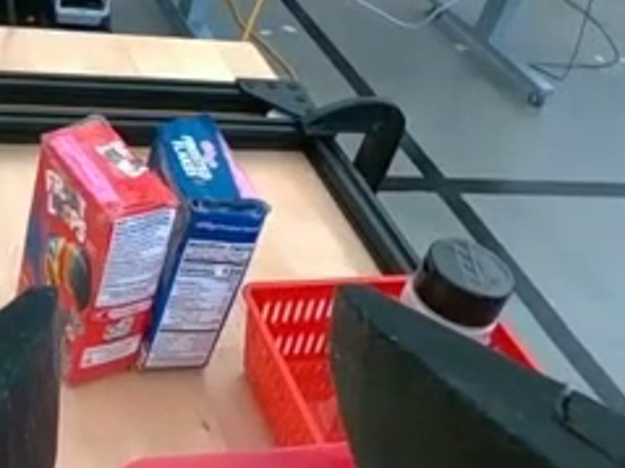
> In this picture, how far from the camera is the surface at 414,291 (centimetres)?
46.1 centimetres
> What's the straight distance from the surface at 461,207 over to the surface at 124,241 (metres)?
2.053 metres
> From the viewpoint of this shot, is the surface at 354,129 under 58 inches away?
yep
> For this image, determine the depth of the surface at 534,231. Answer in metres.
2.419 metres
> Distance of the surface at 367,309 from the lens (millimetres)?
102 millimetres
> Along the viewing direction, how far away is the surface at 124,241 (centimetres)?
39.9 centimetres
